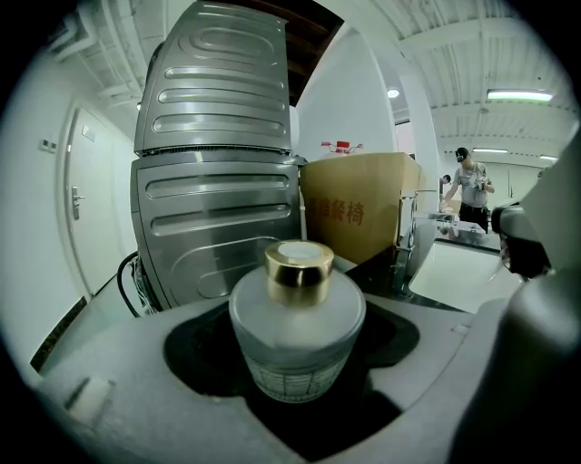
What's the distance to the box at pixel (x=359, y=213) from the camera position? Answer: 50.1 cm
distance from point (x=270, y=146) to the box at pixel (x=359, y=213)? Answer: 39.7 cm
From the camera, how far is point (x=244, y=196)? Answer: 37.4 cm
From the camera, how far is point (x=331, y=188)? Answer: 59.1 cm
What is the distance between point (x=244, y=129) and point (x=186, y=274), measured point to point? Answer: 44.3 cm
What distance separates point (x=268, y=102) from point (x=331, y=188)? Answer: 42.0 cm
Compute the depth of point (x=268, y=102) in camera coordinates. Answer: 34.3 cm
